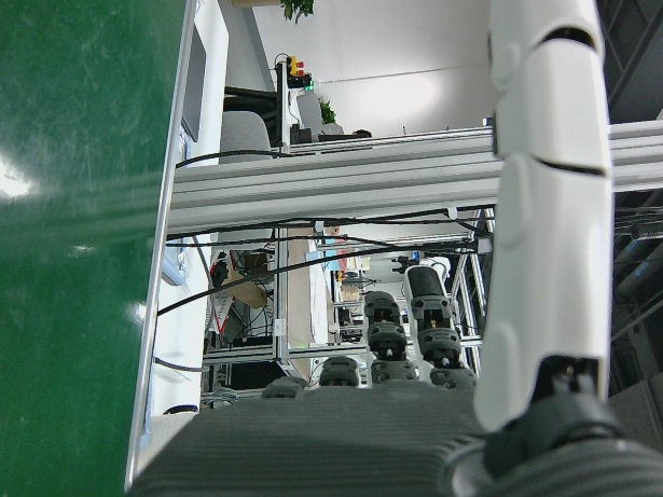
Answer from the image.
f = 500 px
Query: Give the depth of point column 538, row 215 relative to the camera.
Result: 6.7 cm
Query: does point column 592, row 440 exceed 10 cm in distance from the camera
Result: no
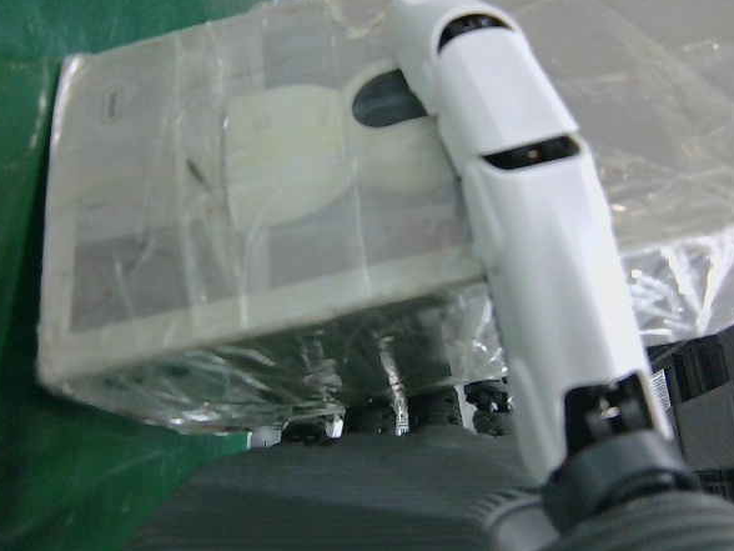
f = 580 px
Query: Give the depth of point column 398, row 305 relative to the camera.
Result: 9.7 cm
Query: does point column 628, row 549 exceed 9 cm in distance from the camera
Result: no
